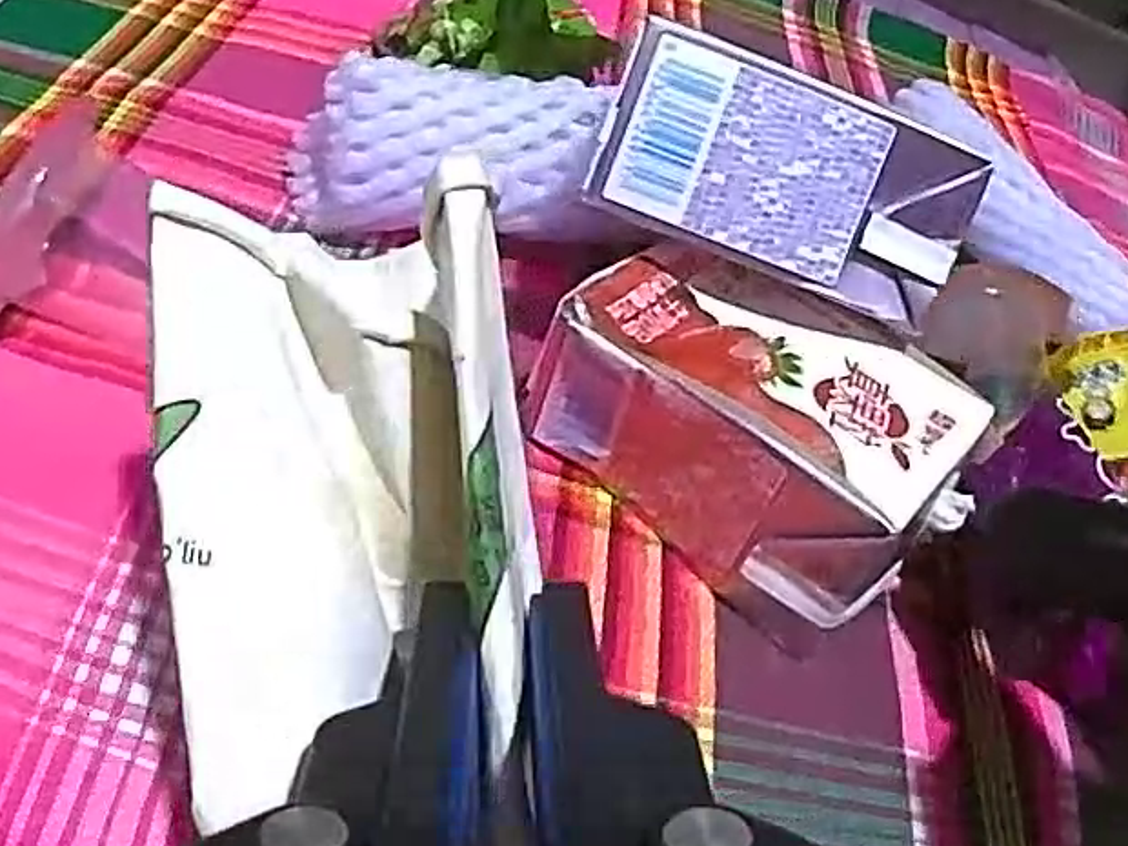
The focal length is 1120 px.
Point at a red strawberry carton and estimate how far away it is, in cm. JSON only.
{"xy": [781, 443], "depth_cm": 17.7}
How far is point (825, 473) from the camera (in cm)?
17.3
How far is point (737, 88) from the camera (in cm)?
19.5
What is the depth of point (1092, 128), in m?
0.450
